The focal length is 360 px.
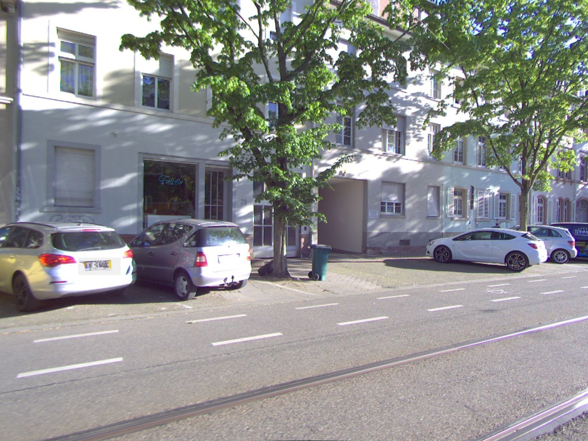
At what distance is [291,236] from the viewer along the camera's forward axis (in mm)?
16364

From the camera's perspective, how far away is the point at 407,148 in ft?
60.3

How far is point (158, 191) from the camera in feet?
66.9

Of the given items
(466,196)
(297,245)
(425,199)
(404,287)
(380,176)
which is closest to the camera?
(404,287)

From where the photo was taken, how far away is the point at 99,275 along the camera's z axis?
6.62m

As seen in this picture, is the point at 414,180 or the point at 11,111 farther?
the point at 414,180

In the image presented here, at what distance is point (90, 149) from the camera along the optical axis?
1197cm

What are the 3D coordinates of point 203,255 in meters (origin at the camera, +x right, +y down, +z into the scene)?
(-1.83, 0.69, 7.44)

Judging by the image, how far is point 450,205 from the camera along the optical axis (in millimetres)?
19964

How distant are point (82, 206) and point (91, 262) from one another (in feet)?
20.0

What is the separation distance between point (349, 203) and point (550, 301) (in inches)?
467

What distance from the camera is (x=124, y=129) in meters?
12.3

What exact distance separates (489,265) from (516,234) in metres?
1.52

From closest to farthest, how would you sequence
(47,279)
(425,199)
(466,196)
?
(47,279) → (425,199) → (466,196)

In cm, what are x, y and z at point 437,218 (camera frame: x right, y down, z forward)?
(789, -12, 1951)

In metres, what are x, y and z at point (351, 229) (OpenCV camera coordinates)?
(2.90, 0.46, 18.18)

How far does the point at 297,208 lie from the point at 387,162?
1023 cm

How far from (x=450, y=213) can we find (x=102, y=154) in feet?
55.9

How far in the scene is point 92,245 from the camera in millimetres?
6736

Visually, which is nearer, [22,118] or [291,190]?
[291,190]

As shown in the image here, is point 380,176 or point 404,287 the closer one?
point 404,287

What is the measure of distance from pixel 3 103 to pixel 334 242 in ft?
46.9

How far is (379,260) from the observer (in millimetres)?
13712
